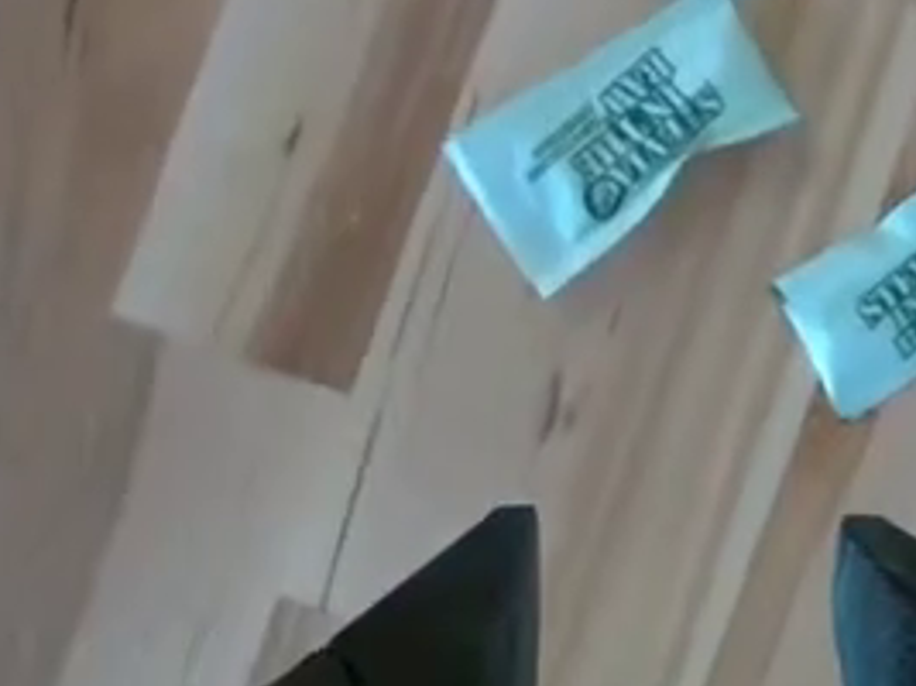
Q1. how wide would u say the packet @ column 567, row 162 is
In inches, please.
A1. around 1.1 inches

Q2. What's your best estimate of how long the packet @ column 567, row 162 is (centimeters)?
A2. around 6.1 centimeters

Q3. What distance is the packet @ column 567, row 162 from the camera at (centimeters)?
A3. around 20.8 centimeters

